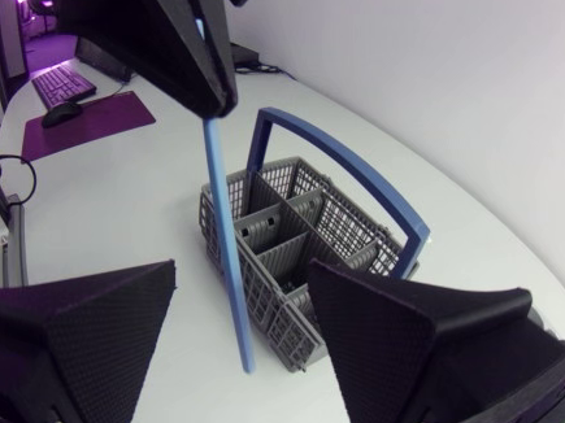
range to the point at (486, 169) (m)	0.59
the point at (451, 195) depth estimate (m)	0.62
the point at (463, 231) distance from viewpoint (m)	0.53
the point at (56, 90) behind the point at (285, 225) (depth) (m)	0.34
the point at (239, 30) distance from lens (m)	1.11
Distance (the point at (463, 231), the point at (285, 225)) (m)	0.42
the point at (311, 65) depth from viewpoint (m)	0.91
